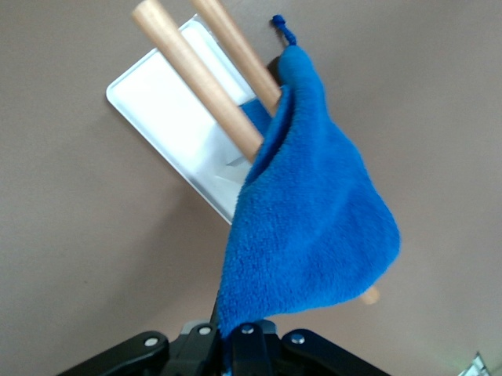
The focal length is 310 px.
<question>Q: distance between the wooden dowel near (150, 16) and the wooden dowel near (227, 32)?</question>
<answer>~0.055 metres</answer>
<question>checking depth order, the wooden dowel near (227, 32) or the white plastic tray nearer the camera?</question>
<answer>the wooden dowel</answer>
